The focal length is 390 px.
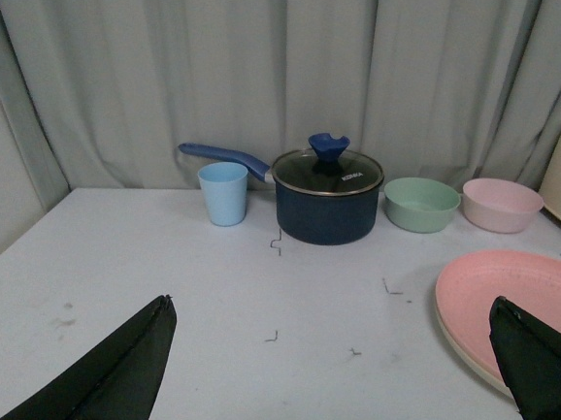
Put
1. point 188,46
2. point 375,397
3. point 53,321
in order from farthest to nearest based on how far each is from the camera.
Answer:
point 188,46
point 53,321
point 375,397

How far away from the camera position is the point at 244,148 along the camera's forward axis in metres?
0.66

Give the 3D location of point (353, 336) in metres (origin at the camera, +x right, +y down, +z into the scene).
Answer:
(0.081, 0.140, 0.423)

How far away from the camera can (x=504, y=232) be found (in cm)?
59.4

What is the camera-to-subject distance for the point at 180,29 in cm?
56.4

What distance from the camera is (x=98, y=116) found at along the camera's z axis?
2.118ft

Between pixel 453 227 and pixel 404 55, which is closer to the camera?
pixel 404 55

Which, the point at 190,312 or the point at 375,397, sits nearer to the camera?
the point at 375,397

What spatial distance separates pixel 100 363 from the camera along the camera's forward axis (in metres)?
0.07

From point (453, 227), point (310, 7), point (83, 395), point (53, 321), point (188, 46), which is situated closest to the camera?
point (83, 395)

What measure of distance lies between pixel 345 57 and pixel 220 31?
18.2 centimetres

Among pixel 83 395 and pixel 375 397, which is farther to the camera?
pixel 375 397

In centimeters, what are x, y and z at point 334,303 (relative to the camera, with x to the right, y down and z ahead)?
(6.6, 11.4, 47.0)

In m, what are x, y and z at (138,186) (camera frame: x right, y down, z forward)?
(-0.267, -0.043, 0.734)

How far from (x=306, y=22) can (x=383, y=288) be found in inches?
14.79

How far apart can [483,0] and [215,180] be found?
0.46m

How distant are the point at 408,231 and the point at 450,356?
0.801ft

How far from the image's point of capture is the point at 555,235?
0.59 meters

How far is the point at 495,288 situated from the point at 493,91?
0.30m

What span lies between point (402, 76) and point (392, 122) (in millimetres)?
75

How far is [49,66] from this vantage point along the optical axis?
58.7 cm

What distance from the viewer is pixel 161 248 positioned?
574 millimetres

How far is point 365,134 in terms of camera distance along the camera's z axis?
2.090 ft
